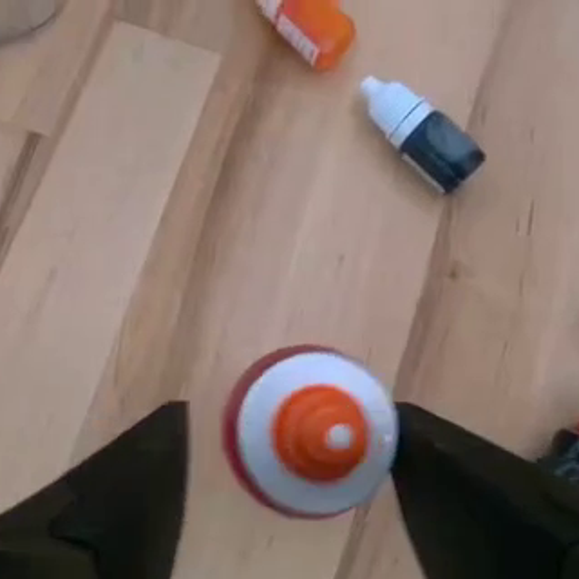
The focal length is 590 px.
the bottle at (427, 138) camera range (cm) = 19
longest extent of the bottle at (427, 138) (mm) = 48
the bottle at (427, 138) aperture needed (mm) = 17
